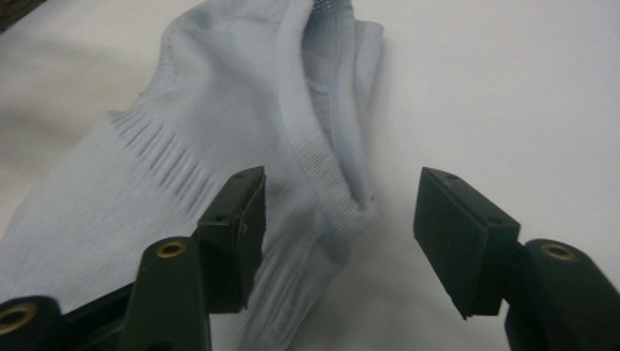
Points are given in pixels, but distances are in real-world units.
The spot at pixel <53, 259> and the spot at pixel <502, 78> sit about 0.27 meters from each other.
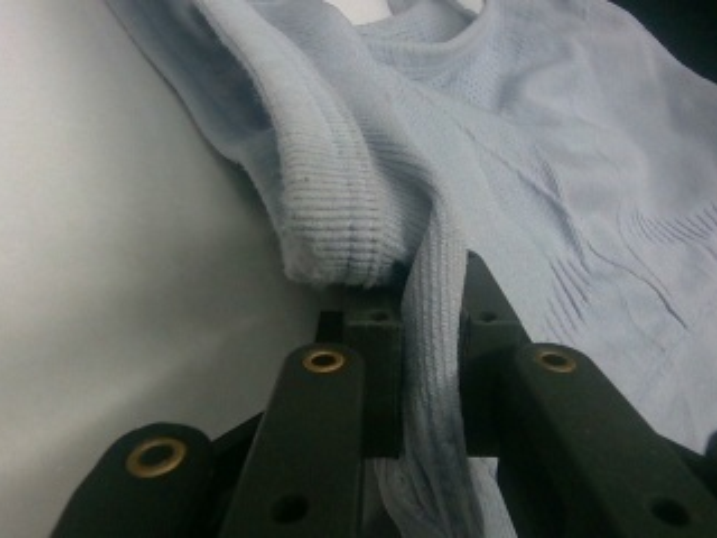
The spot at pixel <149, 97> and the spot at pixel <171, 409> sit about 0.11 meters from each other.
